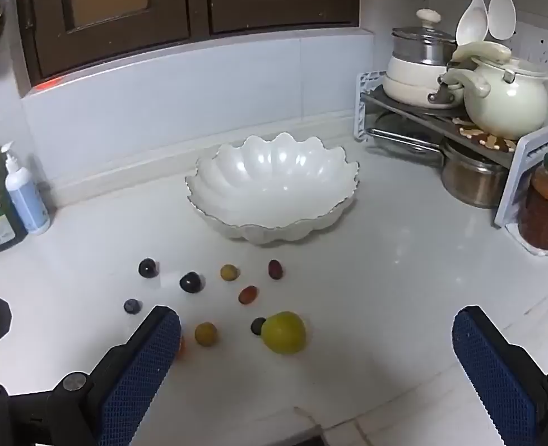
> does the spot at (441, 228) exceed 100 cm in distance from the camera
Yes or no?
no
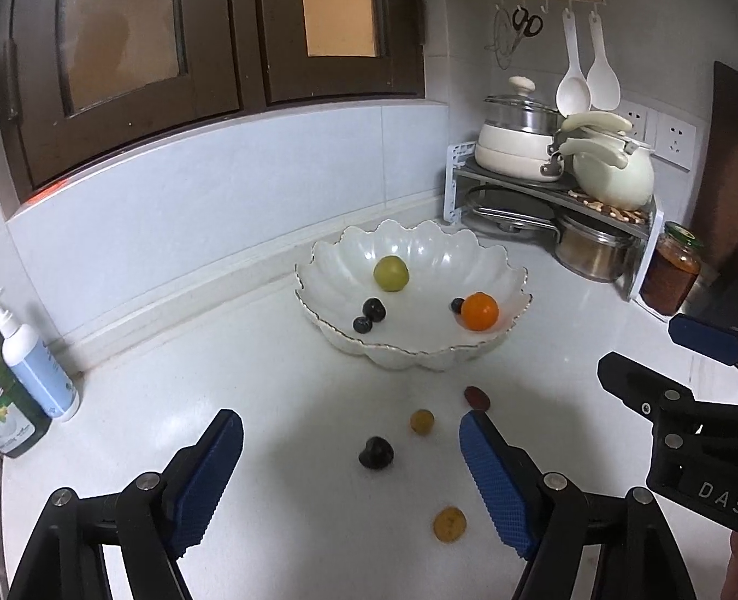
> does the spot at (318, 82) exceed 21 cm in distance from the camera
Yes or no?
yes
